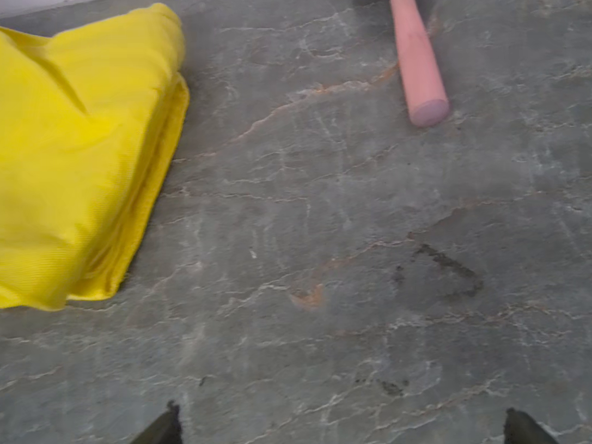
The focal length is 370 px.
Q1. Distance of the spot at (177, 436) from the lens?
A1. about 98 mm

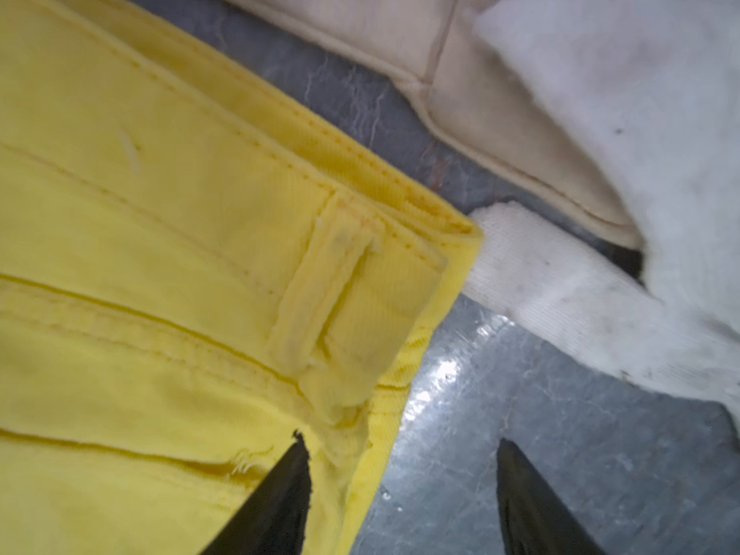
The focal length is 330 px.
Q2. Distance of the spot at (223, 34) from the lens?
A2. about 96 mm

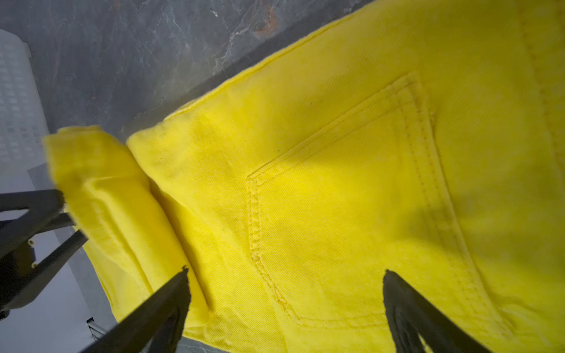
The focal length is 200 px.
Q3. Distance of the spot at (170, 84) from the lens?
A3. about 187 mm

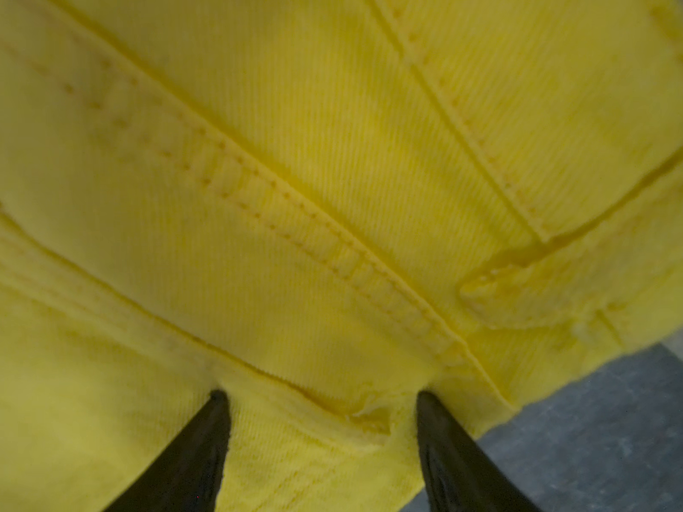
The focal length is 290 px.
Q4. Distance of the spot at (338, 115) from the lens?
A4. about 65 mm

